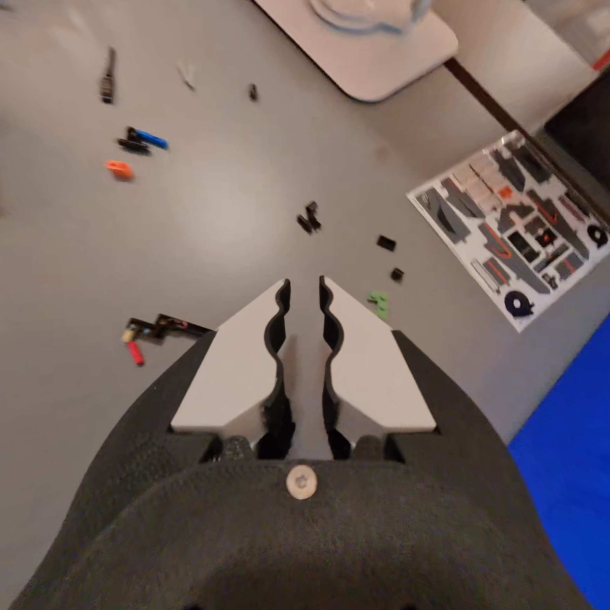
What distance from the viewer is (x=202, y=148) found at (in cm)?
21.8

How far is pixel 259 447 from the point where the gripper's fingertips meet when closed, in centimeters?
11.3

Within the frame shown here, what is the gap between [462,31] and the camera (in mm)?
296

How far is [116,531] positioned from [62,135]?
0.939ft

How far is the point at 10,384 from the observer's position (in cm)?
15.9

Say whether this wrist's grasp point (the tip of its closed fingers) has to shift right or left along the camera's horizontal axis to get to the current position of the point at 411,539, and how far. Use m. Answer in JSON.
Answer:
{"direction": "right", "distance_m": 0.017}

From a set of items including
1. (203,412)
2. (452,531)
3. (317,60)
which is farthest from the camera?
(317,60)

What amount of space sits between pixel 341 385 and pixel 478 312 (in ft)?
0.63

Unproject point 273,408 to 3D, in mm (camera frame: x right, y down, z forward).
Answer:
(-9, 29, 71)

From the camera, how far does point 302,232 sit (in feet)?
0.69

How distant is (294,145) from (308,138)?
0.02 meters

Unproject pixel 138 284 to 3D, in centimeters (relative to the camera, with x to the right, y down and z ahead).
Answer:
(-11.9, -1.5, 18.4)

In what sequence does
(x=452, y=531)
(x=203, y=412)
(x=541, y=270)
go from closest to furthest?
(x=452, y=531) → (x=203, y=412) → (x=541, y=270)

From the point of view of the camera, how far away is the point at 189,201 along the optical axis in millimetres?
204

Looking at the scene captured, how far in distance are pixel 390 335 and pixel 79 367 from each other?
19.5 cm

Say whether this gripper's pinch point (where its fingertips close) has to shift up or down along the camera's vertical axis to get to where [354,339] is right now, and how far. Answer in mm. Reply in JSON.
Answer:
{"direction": "down", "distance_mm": 27}

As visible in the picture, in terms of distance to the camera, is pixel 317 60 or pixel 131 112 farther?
pixel 317 60

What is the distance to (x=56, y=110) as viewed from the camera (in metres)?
0.21

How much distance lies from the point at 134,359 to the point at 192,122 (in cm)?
20.2

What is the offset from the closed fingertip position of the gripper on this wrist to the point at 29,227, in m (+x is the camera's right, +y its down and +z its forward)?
(-0.198, -0.040, 0.031)

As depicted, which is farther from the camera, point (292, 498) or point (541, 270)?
point (541, 270)

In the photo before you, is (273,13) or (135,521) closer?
(135,521)

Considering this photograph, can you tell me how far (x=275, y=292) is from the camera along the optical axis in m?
0.12

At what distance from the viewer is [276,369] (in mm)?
78

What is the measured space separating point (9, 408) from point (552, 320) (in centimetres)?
39.8

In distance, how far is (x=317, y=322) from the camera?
0.19m

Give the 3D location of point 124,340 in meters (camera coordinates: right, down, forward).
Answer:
(-0.119, 0.023, 0.169)
